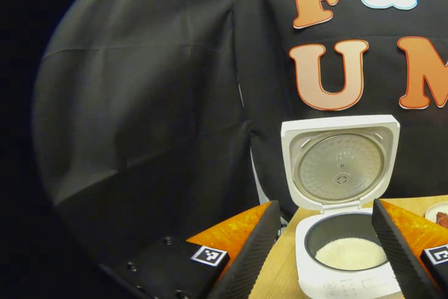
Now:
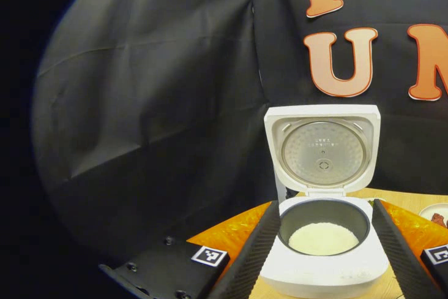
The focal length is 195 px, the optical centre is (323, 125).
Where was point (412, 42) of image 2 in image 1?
[401, 54]
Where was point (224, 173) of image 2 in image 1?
[211, 197]
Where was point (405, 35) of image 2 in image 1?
[395, 47]
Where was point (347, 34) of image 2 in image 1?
[338, 46]
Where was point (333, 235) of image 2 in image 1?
[359, 250]
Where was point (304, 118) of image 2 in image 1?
[325, 131]
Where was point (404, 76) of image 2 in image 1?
[395, 87]
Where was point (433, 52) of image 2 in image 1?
[421, 63]
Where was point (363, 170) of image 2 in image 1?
[379, 180]
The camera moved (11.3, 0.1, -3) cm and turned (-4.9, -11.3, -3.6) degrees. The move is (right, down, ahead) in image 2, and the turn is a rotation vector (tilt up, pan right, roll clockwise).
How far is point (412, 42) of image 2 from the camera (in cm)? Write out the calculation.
Same point in image 1: (401, 54)
Lens distortion: too large to triangulate
Estimated depth ≈ 56.0 cm
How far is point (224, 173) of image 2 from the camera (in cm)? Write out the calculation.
Same point in image 1: (211, 197)
Lens distortion: too large to triangulate
Estimated depth ≈ 79.1 cm
